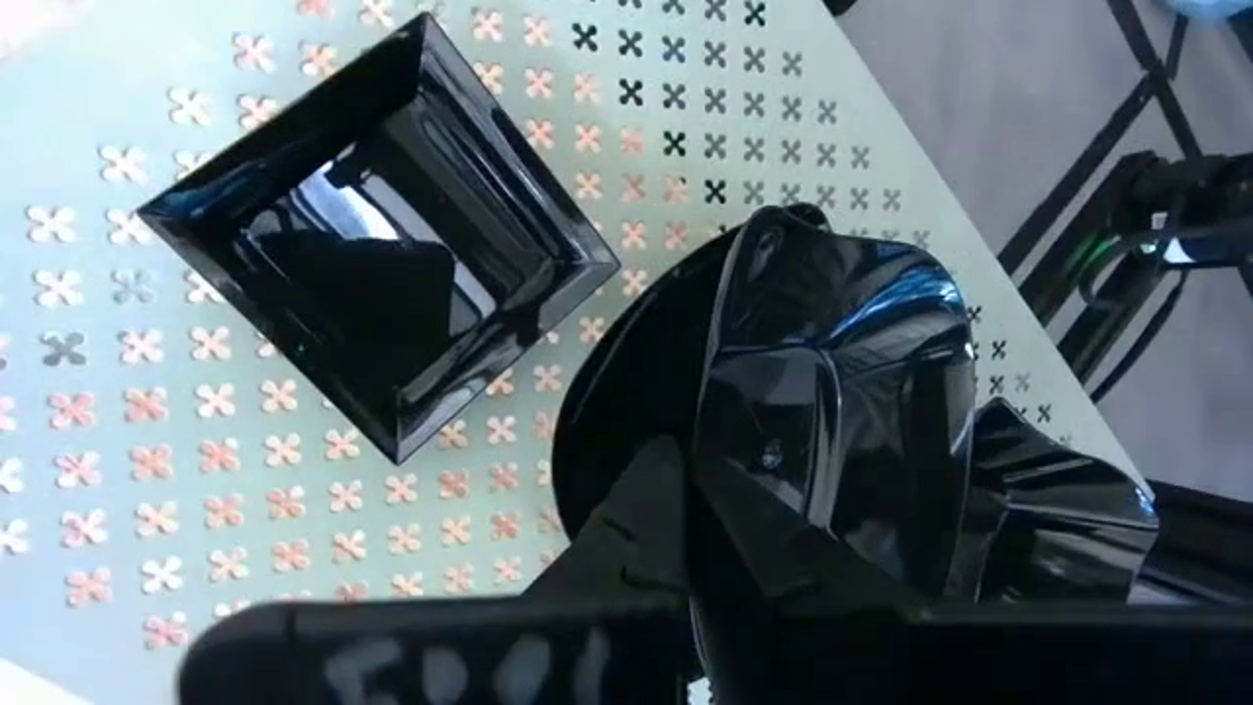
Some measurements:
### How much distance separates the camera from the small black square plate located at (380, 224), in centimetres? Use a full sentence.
Seen from the camera, the small black square plate located at (380, 224) lies at a depth of 12.4 centimetres.

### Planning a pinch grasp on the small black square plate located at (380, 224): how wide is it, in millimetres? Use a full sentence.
The width of the small black square plate located at (380, 224) is 61 millimetres.

